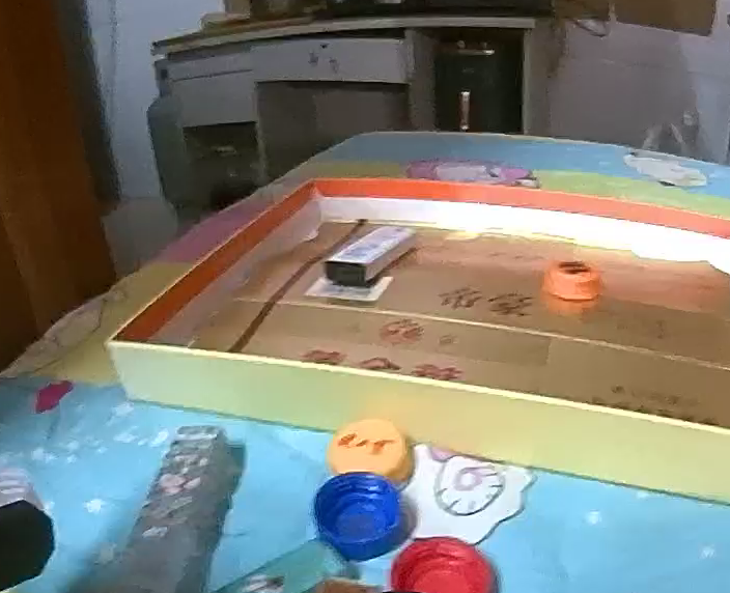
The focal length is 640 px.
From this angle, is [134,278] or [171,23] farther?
[171,23]

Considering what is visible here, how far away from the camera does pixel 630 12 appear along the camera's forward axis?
183.4cm

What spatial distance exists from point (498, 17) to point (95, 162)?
6.688ft

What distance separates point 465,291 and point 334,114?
1.909 meters

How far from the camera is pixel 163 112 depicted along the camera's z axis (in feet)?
7.312

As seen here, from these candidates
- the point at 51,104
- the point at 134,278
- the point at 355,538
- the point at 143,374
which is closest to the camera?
the point at 355,538

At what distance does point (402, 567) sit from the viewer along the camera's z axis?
180 millimetres

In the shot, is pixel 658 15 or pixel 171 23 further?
pixel 171 23

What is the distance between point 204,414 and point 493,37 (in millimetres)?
1684

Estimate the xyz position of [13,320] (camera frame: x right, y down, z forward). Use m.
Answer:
(-0.216, 0.002, 0.356)

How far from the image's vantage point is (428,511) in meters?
0.209

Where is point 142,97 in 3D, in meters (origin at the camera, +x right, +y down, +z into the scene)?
(-0.988, -0.947, 2.703)

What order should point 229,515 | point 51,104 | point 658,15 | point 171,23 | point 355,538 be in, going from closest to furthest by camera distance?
point 355,538 < point 229,515 < point 51,104 < point 658,15 < point 171,23

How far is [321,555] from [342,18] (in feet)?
5.819

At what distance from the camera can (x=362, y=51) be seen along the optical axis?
1.734 meters

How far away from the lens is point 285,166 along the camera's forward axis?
2.120m

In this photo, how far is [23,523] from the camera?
4.95 inches

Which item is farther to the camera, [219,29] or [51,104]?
[219,29]

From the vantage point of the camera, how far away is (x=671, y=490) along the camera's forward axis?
0.205 m

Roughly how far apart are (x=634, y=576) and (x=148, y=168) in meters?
2.982

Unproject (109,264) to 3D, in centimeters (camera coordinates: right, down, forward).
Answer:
(-17.7, -3.0, 42.5)

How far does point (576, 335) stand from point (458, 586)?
159mm

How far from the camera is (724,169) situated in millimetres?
601
